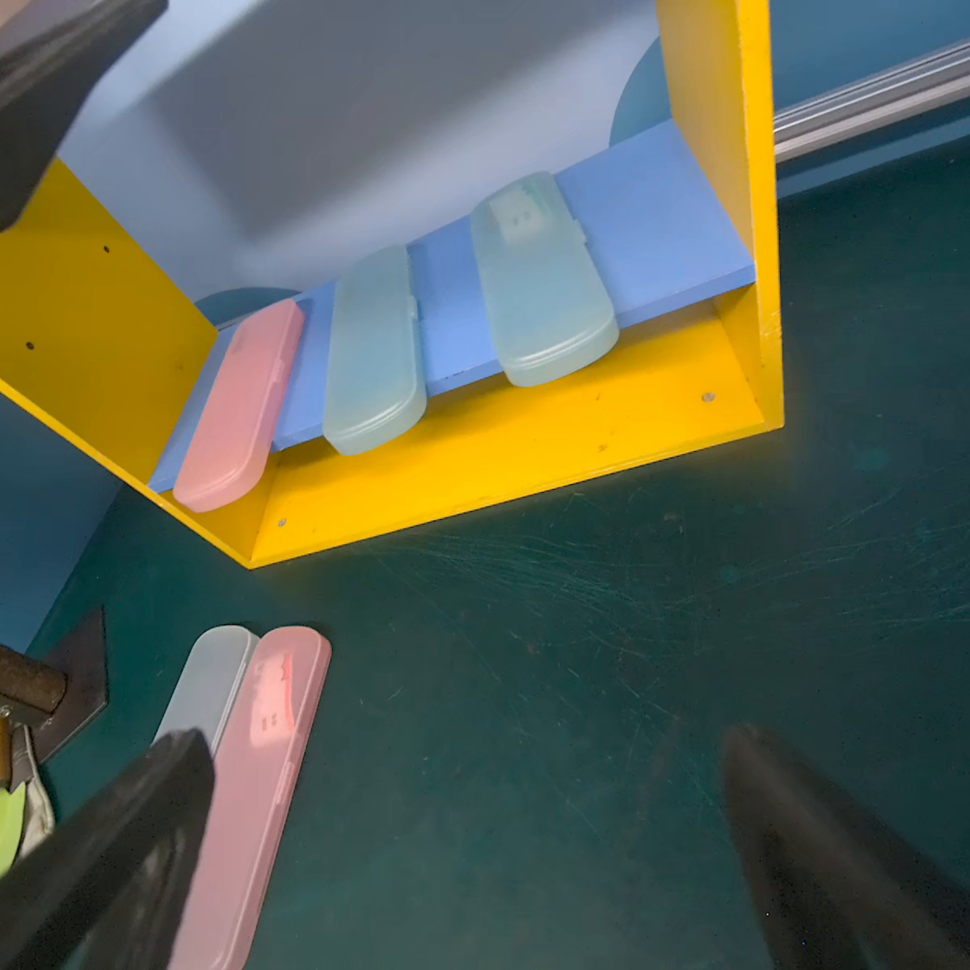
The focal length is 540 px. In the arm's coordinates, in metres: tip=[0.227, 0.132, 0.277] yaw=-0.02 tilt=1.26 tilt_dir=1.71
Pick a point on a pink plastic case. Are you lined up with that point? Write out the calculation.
Pink plastic case: pixel (223, 459)
Where the gripper would land if it went straight down: (693, 927)
Gap right in the image ≈ -0.248 m
Gap up in the image ≈ 0.254 m
Image right, in the arm's axes = (cos(yaw), sin(yaw)) = (cos(-0.02), sin(-0.02)) = (1.000, -0.020)
Image up, in the arm's axes = (-sin(yaw), cos(yaw)) = (0.020, 1.000)
Move = gap right × image right + gap up × image up = -0.248 × (1.000, -0.020) + 0.254 × (0.020, 1.000) = (-0.243, 0.259) m
Target = tip + move = (0.227, 0.132) + (-0.243, 0.259) = (-0.016, 0.391) m
Distance to move = √((-0.243)² + 0.259²) = 0.355 m
Lined up (within 0.02 m)? 0.355 ≥ 0.02, so no
